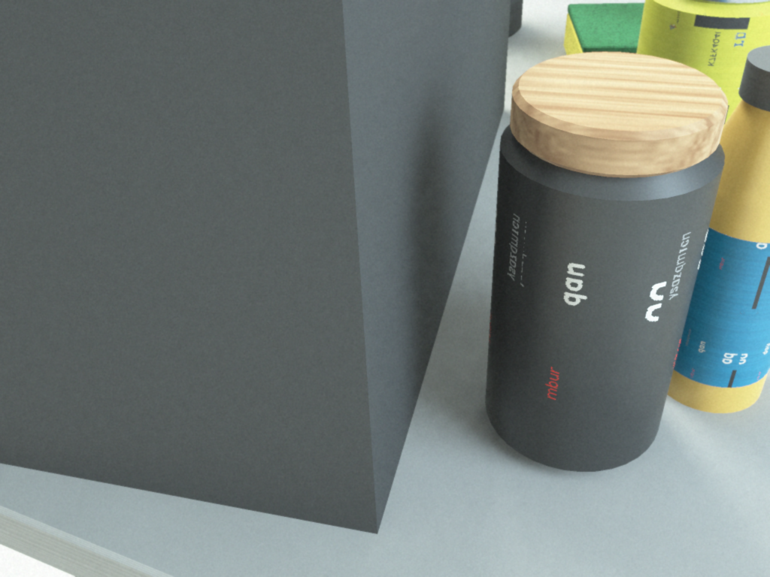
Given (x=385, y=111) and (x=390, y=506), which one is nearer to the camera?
(x=385, y=111)

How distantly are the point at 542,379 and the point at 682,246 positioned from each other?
2.71 inches

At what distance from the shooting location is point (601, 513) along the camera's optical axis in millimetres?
297

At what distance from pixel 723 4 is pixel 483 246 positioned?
0.633 feet

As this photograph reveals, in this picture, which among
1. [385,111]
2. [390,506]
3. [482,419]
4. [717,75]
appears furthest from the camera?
[717,75]

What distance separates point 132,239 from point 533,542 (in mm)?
175

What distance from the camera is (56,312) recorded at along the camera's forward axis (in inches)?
10.35

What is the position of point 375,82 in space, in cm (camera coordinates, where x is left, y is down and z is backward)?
(0.3, -5.6, -21.4)

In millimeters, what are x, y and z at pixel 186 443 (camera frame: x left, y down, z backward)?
(72, 56, -289)

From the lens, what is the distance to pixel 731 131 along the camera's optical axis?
28.1cm

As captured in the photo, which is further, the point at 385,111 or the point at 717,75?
the point at 717,75

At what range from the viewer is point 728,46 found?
0.46 m

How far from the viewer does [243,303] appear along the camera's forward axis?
240 mm

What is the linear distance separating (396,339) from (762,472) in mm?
155

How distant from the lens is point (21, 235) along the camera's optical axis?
246mm

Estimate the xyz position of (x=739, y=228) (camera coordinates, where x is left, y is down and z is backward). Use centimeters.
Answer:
(-12.7, -2.2, -28.5)

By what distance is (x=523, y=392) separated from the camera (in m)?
0.29

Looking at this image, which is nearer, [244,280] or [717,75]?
[244,280]

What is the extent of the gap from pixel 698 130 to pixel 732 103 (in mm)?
282

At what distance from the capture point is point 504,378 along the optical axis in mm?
302

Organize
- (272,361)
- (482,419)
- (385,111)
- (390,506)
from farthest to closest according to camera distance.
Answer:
(482,419) → (390,506) → (272,361) → (385,111)

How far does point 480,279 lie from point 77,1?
265 mm

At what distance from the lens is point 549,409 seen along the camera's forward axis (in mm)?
291
